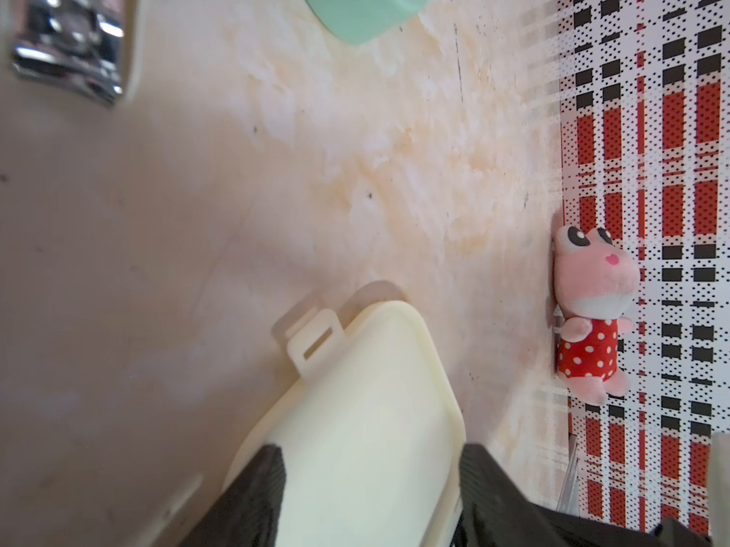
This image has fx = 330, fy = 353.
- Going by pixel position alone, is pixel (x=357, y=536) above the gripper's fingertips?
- No.
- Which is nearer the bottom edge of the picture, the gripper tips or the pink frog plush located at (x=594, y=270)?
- The gripper tips.
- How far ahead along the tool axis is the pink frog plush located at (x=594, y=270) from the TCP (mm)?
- 279 millimetres.
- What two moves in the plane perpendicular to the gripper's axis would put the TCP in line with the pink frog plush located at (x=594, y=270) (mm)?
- 260 millimetres right, 78 millimetres down.
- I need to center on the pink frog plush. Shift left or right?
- Right.
